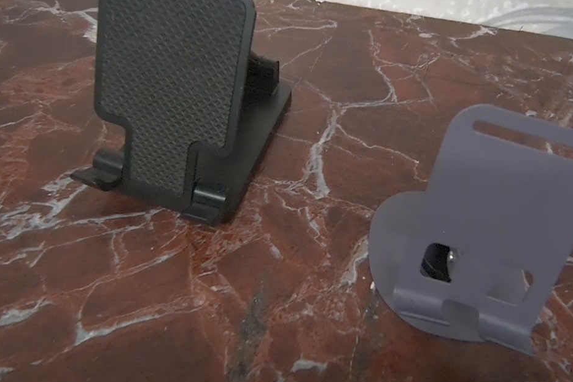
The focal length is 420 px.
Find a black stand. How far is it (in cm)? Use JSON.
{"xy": [196, 99], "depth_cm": 18.4}
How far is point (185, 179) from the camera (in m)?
0.198
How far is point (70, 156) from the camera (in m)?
0.227
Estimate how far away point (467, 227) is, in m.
0.162
